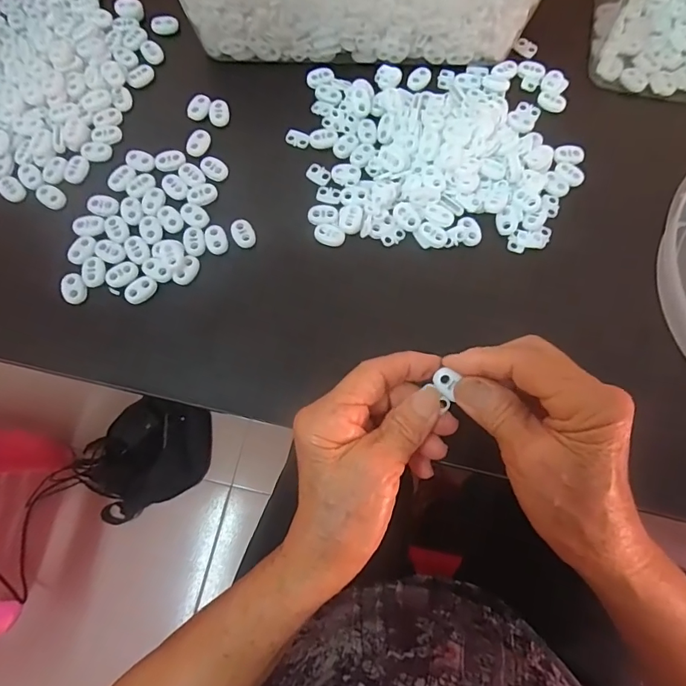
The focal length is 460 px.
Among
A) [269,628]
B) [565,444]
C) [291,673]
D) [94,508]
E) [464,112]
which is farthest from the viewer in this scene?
[94,508]

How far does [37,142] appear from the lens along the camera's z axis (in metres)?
0.347

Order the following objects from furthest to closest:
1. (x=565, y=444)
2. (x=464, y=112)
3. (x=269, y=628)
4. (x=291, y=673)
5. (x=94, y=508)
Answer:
(x=94, y=508) > (x=464, y=112) > (x=291, y=673) > (x=269, y=628) > (x=565, y=444)

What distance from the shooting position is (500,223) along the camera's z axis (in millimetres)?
335

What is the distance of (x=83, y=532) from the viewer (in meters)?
1.002

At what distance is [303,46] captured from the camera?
1.202 ft

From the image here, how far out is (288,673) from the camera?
320 mm

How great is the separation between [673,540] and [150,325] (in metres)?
0.876

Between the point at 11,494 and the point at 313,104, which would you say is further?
the point at 11,494

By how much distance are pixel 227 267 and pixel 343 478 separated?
18.4cm

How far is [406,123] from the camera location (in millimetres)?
348

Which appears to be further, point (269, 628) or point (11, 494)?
point (11, 494)

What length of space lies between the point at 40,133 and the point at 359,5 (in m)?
0.258

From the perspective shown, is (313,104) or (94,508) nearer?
(313,104)

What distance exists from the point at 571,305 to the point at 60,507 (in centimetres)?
109.8

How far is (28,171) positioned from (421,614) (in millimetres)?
448

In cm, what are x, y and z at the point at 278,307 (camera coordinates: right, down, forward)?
(-4.6, -2.5, 32.7)

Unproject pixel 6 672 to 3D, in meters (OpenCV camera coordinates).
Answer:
(-1.199, 1.176, 1.629)

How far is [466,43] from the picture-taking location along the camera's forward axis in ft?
1.189

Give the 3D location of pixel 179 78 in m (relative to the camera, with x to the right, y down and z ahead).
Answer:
(-0.137, -0.223, 0.383)

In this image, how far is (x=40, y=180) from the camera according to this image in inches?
13.48

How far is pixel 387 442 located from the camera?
230 millimetres

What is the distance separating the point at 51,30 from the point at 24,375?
1.145 metres
